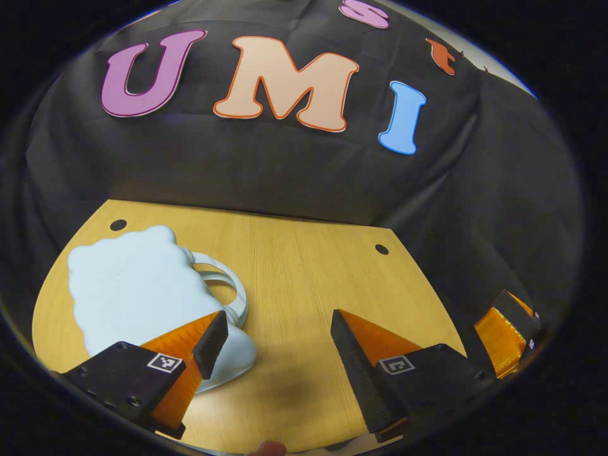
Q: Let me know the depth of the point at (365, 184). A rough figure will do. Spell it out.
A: Six hundred three millimetres.
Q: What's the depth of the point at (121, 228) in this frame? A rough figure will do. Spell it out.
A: Three hundred ninety-one millimetres.
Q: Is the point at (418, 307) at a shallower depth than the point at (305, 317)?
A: No.
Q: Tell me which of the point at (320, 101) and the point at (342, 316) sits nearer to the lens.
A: The point at (342, 316).
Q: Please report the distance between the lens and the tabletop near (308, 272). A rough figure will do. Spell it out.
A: Four hundred seventy-five millimetres.
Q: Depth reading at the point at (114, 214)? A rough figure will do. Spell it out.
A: Four hundred fifteen millimetres.
